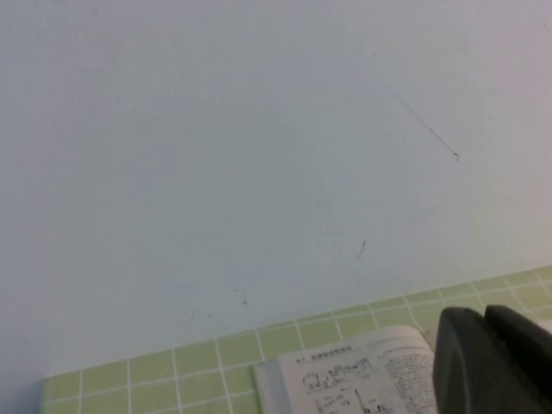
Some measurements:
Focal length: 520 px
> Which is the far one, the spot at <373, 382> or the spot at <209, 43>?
The spot at <373, 382>
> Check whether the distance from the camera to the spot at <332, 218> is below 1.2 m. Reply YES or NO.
YES
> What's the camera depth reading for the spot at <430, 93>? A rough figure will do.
Roughly 0.53 m
